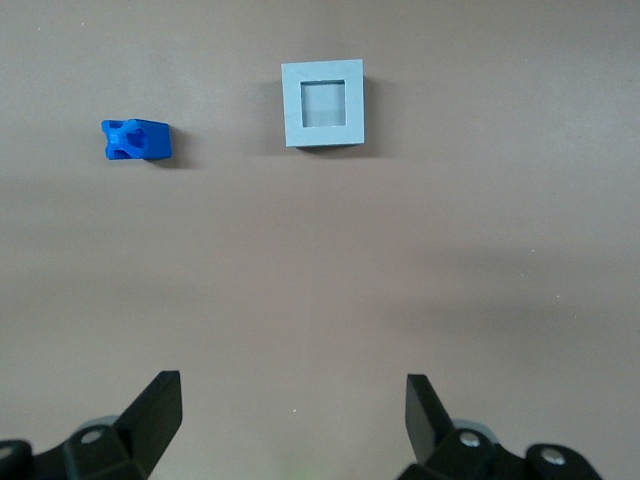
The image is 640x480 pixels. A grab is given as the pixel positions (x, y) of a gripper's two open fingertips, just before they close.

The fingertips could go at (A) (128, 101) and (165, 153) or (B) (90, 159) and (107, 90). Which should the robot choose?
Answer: A

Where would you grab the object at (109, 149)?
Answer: [[122, 114], [140, 166]]

